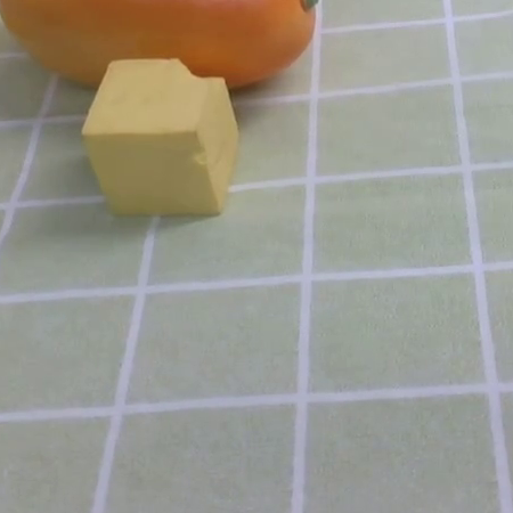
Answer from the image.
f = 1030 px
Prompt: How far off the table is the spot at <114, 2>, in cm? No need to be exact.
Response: 4 centimetres.

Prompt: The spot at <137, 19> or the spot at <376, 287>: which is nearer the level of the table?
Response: The spot at <376, 287>.

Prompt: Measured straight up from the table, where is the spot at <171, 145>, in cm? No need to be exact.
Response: 3 centimetres.

